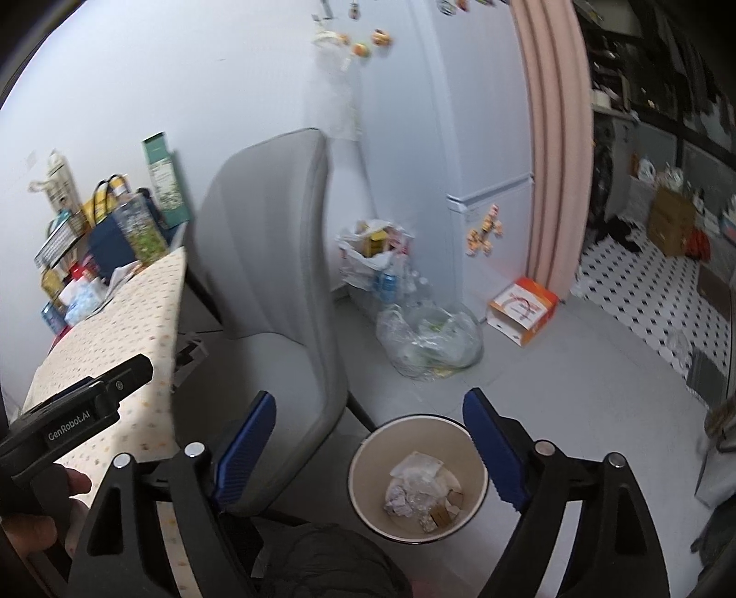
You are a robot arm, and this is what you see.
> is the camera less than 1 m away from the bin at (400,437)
Yes
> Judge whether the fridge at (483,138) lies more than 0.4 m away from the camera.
Yes
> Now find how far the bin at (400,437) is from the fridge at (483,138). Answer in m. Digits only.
0.826
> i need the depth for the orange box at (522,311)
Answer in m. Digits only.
1.013
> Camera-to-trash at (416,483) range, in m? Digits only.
0.582
